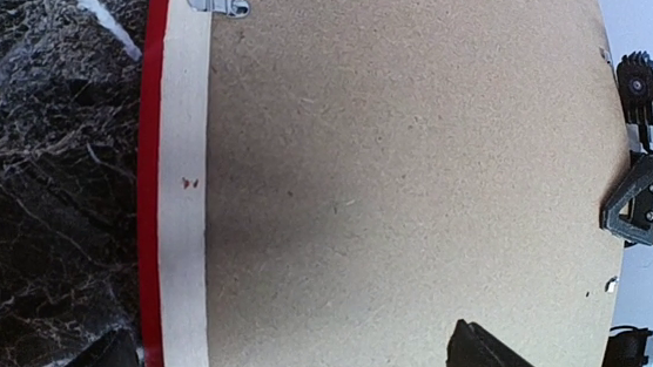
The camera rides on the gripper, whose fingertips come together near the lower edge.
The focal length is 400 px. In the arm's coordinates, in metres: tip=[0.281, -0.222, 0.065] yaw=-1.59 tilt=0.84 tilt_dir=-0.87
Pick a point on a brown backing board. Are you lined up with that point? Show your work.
Brown backing board: pixel (418, 150)
Spot straight below the gripper: (226, 320)
Error right in the image ≈ 0.079 m
Error up in the image ≈ 0.056 m
Image right, in the arm's axes = (cos(yaw), sin(yaw)) = (cos(-1.59), sin(-1.59)) = (-0.019, -1.000)
Image up, in the arm's axes = (-sin(yaw), cos(yaw)) = (1.000, -0.019)
Move = error right · image right + error up · image up = 0.079 · (-0.019, -1.000) + 0.056 · (1.000, -0.019) = (0.054, -0.080) m
New position = tip + move = (0.281, -0.222) + (0.054, -0.080) = (0.335, -0.302) m
Distance to move = √(0.054² + (-0.080)²) = 0.097 m
Lined up (within 0.02 m)? 0.097 ≥ 0.02, so no
